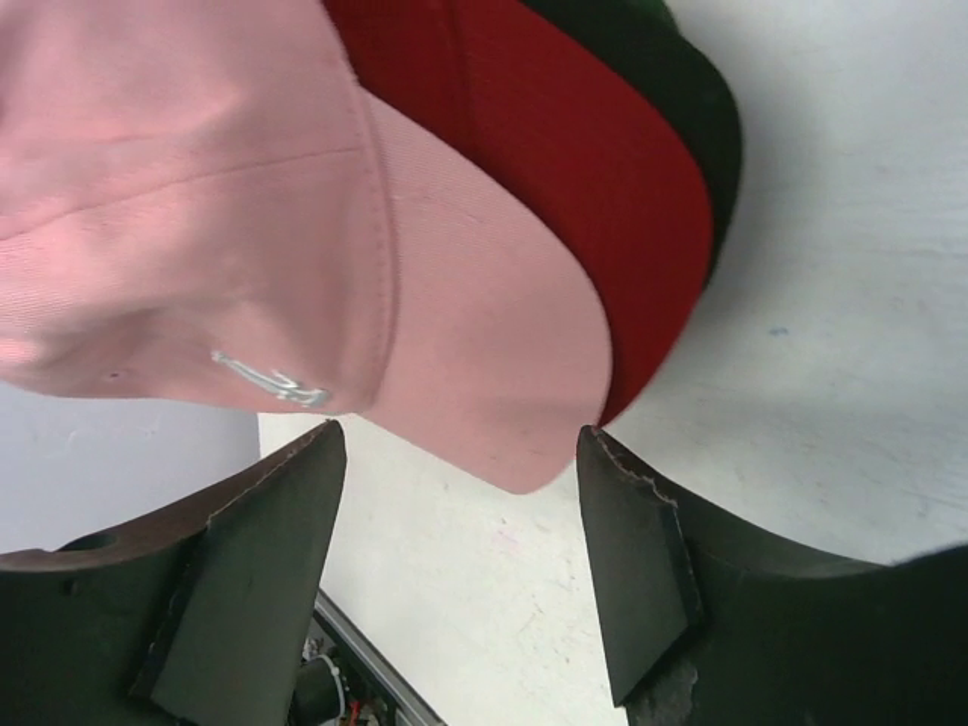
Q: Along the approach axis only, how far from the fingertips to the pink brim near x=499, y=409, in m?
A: 0.034
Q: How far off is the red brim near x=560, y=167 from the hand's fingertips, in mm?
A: 81
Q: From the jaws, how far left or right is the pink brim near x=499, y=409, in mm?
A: right 11
